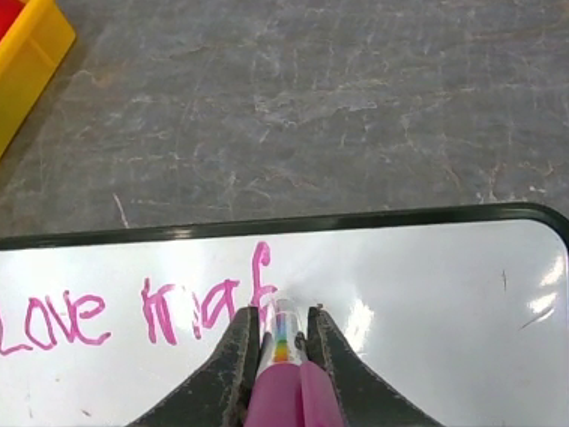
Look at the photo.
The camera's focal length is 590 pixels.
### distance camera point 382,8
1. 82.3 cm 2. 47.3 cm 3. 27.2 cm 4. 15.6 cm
2

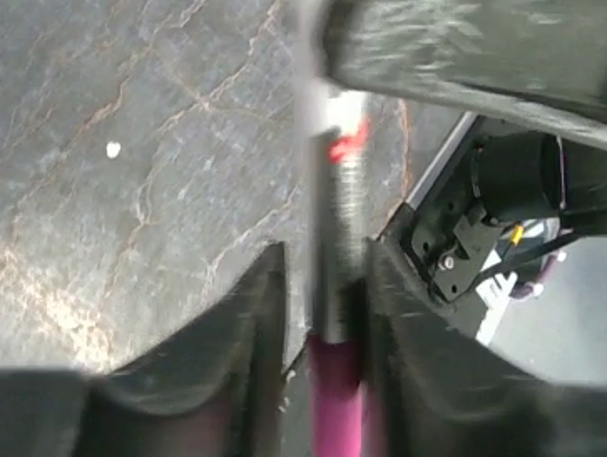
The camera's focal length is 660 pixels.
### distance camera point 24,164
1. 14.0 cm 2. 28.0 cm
2

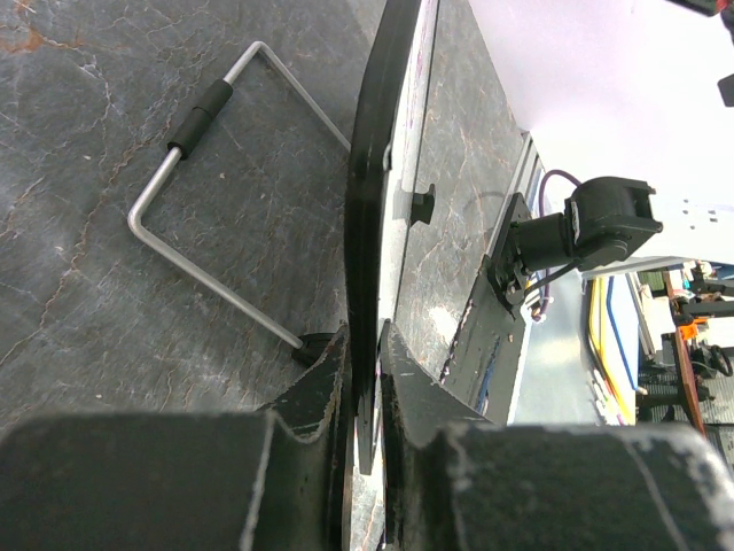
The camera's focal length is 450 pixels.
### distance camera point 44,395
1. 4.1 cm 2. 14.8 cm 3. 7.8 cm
2

